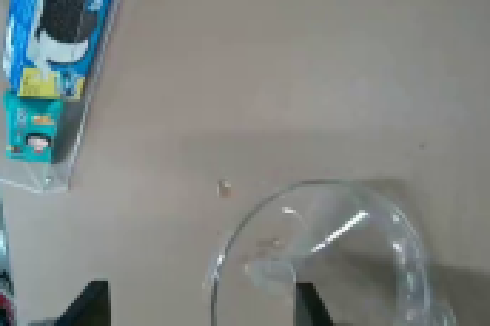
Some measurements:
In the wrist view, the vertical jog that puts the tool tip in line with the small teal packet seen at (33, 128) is 7.3cm up.
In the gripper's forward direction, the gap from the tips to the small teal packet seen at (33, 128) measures 22.7cm.
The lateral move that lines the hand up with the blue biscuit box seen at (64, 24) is 13.7cm to the left.
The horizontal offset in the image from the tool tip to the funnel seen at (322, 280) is 6.9cm to the right.
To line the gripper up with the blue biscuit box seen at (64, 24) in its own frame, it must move 16.5cm up.
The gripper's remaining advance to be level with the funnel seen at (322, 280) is 6.5cm.
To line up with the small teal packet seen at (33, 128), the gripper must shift left.
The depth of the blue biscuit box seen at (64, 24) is 31.9cm.
